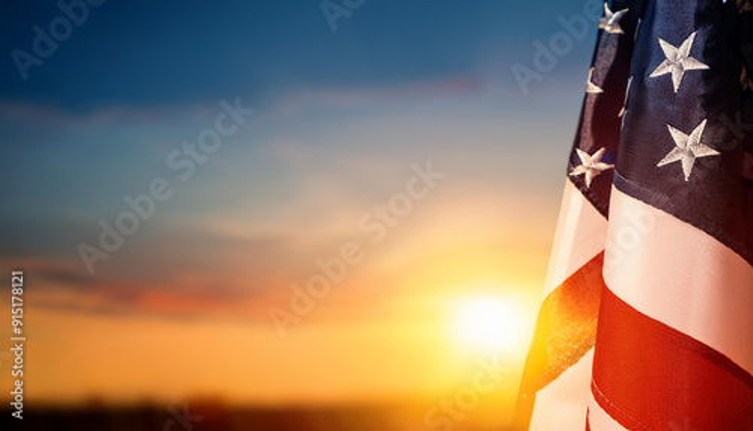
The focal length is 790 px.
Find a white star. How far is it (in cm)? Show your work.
Pixel: (678, 61)
Opposite edges: (654, 77), (696, 32)
Apparent size = sqrt((696 - 654)^2 + (77 - 32)^2) = 62 px
Actual size ≈ 5.5 cm
Depth = focal length * actual size / apparent size = 790 * 5.5 / 62 = 70.1 cm
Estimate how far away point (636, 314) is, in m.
0.684
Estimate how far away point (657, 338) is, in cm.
67.2
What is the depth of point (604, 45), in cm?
80.8
